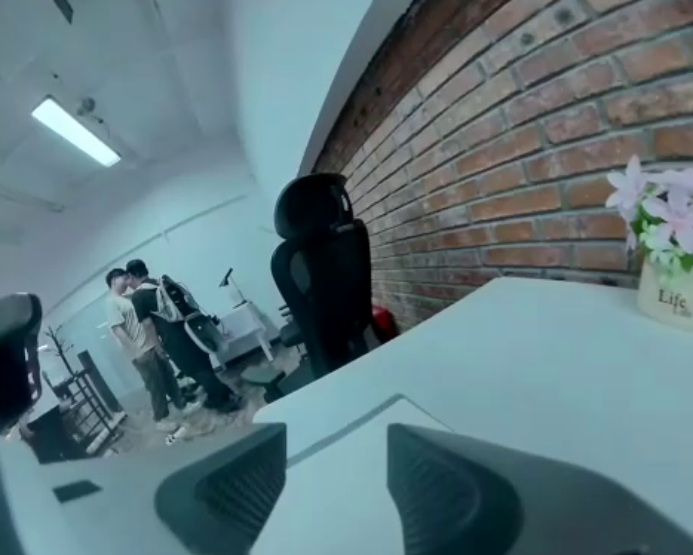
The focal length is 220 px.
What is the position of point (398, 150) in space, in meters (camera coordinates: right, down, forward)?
(0.174, -0.426, 0.709)

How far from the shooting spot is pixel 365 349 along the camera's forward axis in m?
0.773

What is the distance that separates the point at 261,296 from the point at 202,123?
2.531 meters

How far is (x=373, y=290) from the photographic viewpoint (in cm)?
134.5

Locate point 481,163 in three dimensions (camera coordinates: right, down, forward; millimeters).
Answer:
(318, -276, 474)

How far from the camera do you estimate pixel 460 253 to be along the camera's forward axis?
2.115ft

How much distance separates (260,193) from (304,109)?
2.460 m

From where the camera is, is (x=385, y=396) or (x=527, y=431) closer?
(x=527, y=431)

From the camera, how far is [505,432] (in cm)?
14.9

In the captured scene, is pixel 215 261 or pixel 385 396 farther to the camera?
pixel 215 261

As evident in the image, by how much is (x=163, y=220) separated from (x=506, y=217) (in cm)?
368.2

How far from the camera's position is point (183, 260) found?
2.688 meters

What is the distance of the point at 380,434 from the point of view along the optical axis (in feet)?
0.672

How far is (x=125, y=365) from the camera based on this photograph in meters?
2.183

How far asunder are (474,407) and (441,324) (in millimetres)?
211

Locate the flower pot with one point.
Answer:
(677, 293)

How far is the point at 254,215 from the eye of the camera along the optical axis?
2.990 meters

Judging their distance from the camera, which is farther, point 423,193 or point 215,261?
point 215,261
